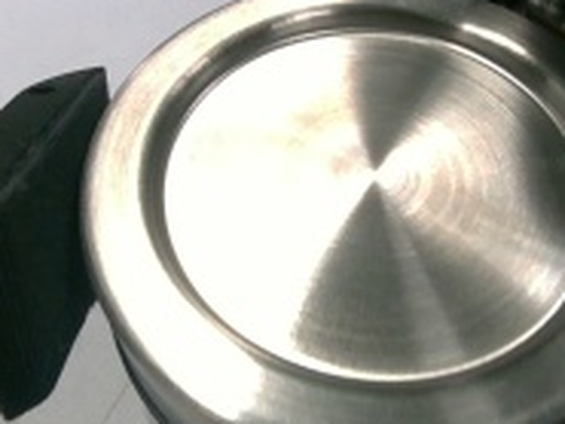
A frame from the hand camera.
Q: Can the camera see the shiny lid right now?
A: yes
